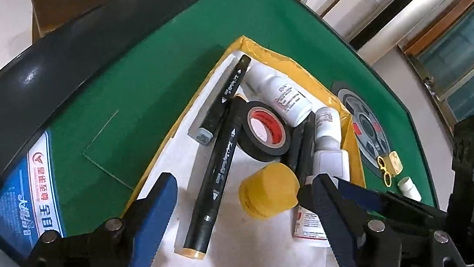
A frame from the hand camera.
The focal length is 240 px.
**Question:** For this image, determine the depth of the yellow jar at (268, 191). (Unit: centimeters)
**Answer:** 16.5 centimeters

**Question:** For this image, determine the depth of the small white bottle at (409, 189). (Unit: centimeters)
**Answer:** 36.8 centimeters

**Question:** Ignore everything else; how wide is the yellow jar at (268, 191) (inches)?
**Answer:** 2.0 inches

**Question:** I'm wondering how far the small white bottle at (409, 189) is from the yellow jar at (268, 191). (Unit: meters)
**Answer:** 0.377 meters

